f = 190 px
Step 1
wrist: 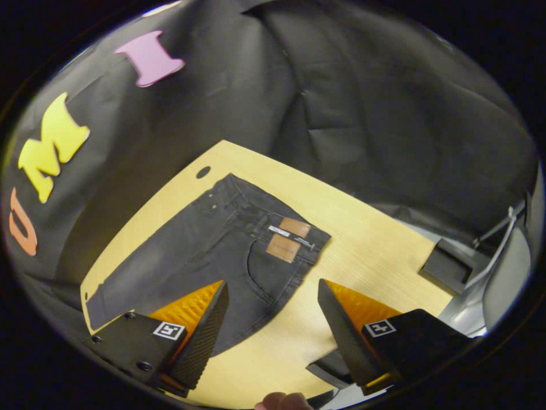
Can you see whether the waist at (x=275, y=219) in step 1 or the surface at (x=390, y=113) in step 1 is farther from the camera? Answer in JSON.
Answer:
{"estimate": "surface at (x=390, y=113) in step 1"}
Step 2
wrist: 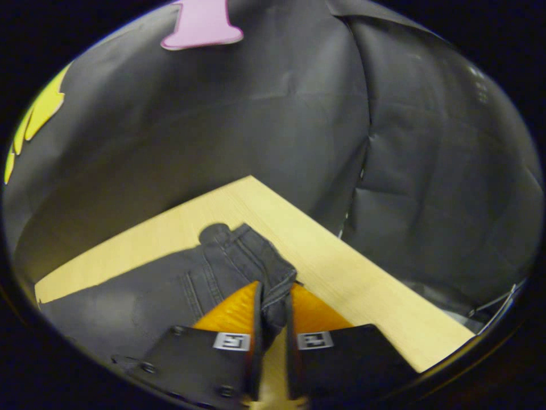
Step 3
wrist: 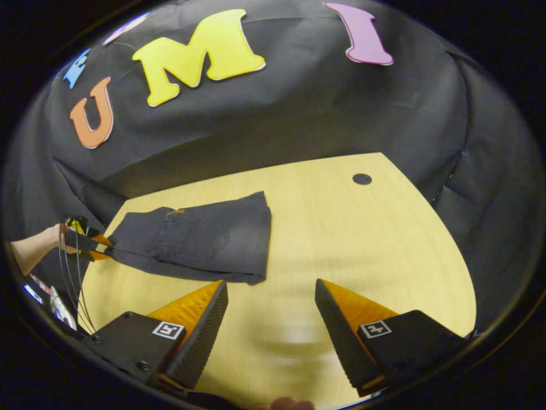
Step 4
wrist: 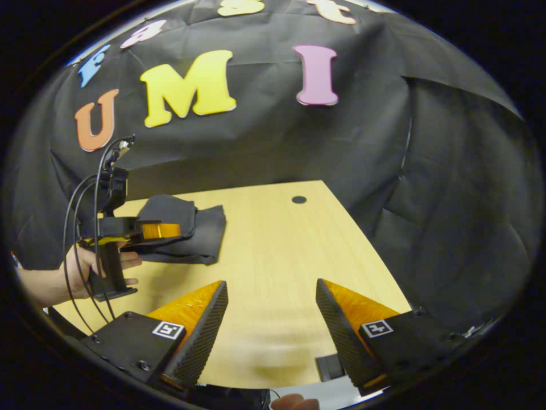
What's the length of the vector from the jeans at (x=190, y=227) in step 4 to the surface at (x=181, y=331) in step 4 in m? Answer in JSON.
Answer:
{"estimate_m": 0.451}
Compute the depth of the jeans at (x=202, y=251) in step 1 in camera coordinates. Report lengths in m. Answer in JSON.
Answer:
{"estimate_m": 0.283}
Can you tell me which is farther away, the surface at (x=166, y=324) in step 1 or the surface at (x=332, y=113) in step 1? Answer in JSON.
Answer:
{"estimate": "surface at (x=332, y=113) in step 1"}
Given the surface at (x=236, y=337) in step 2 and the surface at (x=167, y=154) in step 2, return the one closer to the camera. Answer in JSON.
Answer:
{"estimate": "surface at (x=236, y=337) in step 2"}
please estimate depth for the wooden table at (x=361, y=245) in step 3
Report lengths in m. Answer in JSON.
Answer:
{"estimate_m": 0.310}
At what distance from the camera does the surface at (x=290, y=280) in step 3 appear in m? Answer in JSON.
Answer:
{"estimate_m": 0.295}
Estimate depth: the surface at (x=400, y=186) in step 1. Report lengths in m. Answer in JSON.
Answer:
{"estimate_m": 0.642}
